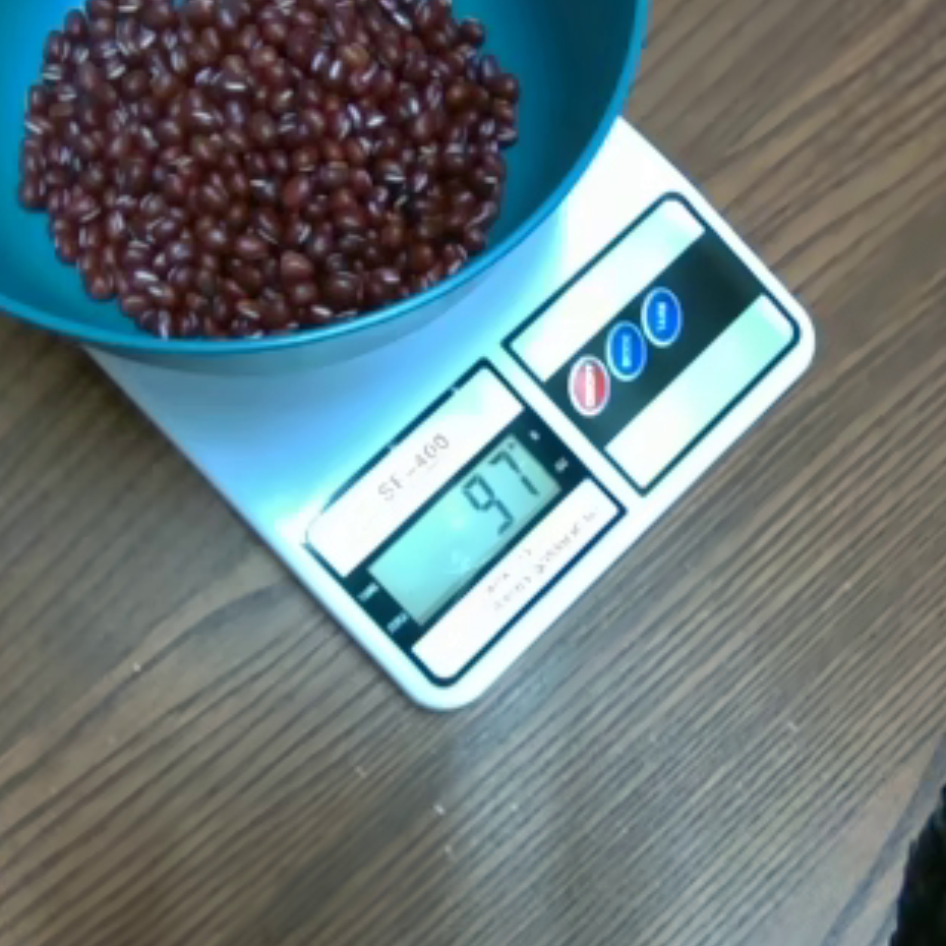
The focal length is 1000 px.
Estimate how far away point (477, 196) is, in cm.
24.3
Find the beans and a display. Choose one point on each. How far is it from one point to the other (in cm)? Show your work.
Beans: at (270, 135), depth ~ 23.7 cm
Display: at (480, 532), depth ~ 25.7 cm
Difference across the image ~ 10.8 cm
Depth difference = 25.7 - 23.7 = 2.0 cm
Distance = sqrt(difference across the image**2 + depth difference**2) = sqrt(10.8**2 + 2.0**2) = 11.0 cm
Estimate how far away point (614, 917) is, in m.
0.26
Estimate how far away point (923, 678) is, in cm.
27.5
